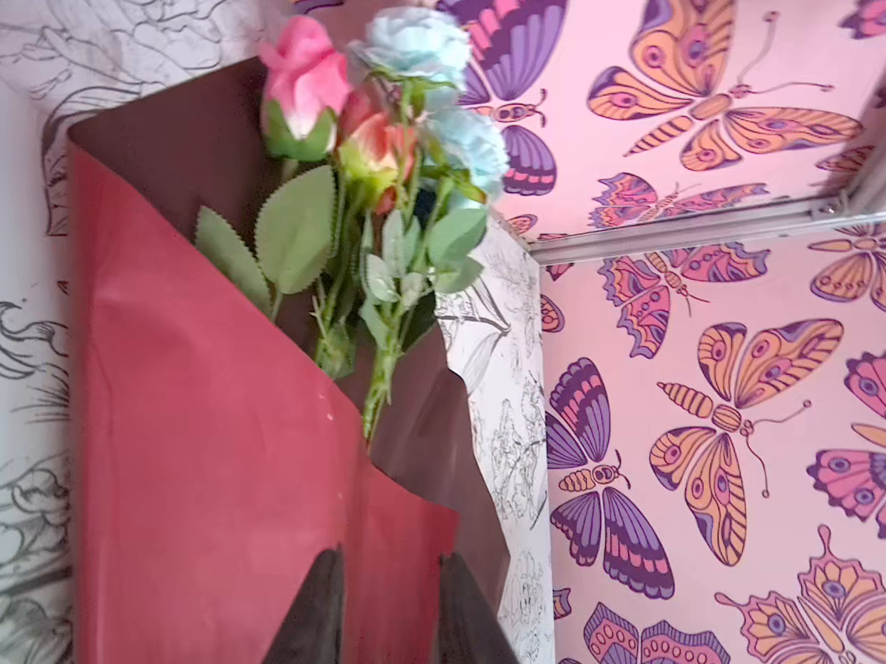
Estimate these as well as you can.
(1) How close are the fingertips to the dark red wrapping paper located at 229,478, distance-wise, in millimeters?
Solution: 139
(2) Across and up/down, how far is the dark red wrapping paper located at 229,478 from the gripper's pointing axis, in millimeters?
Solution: 69 to the left, 71 down
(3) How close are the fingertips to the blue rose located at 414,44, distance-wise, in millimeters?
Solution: 250
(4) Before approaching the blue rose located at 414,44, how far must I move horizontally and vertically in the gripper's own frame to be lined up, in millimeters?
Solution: 17 to the right, 90 up
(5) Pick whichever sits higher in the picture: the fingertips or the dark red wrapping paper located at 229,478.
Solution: the dark red wrapping paper located at 229,478
